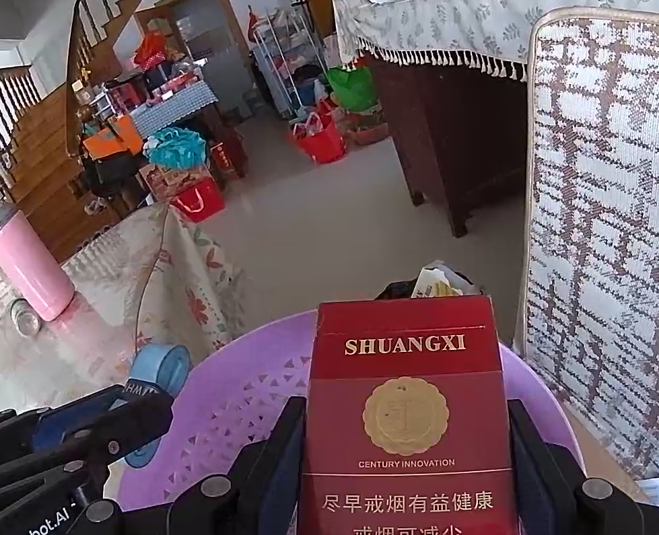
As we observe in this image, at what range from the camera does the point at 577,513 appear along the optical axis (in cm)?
5.9

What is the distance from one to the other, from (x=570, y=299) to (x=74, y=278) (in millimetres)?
679

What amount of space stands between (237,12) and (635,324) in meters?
5.056

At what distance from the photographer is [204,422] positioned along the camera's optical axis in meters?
0.220

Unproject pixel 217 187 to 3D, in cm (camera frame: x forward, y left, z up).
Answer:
(267.6, 76.4, 53.7)

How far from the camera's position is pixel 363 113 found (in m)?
2.757

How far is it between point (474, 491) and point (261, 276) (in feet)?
5.872

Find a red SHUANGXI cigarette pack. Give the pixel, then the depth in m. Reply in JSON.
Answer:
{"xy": [408, 454], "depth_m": 0.095}

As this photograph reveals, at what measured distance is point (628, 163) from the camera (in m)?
0.257

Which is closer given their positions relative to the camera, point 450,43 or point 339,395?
point 339,395

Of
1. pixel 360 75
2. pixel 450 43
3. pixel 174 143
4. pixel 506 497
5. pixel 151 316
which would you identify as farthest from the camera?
pixel 360 75

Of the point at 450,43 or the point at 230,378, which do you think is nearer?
the point at 230,378

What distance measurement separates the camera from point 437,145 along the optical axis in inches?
51.47

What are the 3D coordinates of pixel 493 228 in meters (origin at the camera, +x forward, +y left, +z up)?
(1.477, -0.614, 0.155)

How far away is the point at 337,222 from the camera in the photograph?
1.951m

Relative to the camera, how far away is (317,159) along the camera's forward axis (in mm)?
2620

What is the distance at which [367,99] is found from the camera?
2.757 metres

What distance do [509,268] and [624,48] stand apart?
1130 mm
